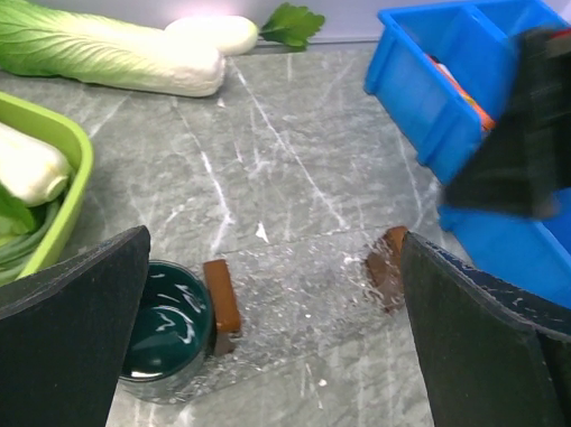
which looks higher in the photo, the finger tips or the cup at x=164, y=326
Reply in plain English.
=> The finger tips are higher in the photo.
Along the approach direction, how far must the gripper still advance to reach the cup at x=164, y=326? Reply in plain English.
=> Roughly 68 mm.
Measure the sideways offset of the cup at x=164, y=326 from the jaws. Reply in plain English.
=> Estimate: 106 mm to the left.
